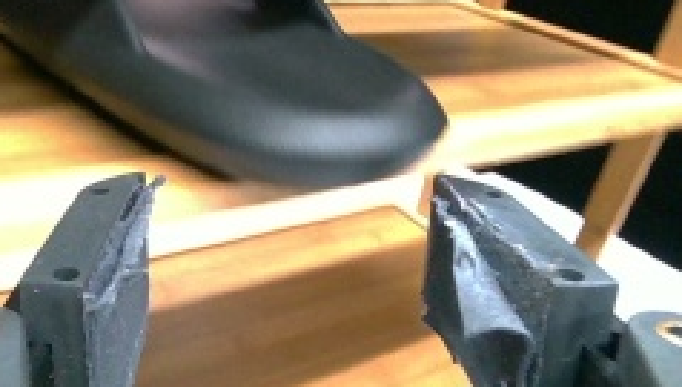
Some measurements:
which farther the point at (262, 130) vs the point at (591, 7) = point at (591, 7)
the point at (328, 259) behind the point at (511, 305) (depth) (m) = 0.39
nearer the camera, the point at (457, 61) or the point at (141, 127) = point at (141, 127)
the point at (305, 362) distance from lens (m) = 0.38
